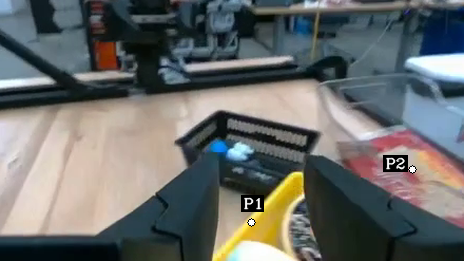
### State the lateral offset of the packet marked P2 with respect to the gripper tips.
Looks like 19.4 centimeters to the right.

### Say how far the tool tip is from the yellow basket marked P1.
The gap is 19.5 centimeters.

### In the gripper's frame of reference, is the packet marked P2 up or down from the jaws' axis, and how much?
Just 14.0 centimeters down.

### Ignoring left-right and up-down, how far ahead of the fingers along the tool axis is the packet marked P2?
23.3 centimeters from the fingertips.

